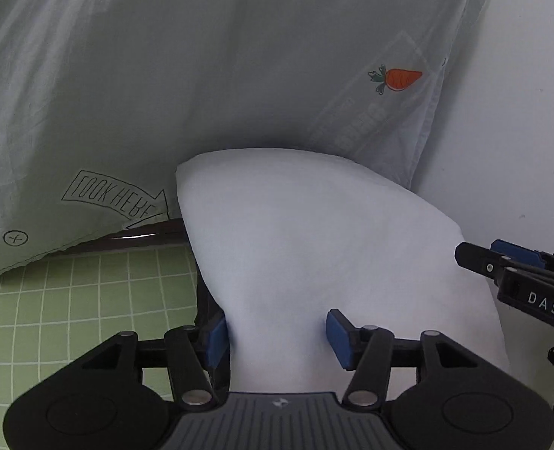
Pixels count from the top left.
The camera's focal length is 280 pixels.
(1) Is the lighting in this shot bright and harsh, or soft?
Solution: Soft and fairly dim
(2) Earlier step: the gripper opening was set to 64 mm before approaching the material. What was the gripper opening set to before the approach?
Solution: 64 mm
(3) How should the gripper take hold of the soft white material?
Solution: Gently pinch a fold of it
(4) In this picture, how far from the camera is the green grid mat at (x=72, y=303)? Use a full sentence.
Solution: In this image, the depth of the green grid mat at (x=72, y=303) is roughly 24.7 cm.
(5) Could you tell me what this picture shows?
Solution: A black gripper with blue-tipped fingers is at a piece of white material, with a printed grey cloth behind it and a green gridded surface to the left.
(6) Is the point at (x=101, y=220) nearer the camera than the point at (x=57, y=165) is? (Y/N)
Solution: N
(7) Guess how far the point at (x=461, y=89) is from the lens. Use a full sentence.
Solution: Measured from the camera, the point at (x=461, y=89) is 22.6 cm away.
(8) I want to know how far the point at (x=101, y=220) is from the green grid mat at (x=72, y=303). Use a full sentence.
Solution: A string stretched from the point at (x=101, y=220) to the green grid mat at (x=72, y=303) would measure 12.0 cm.
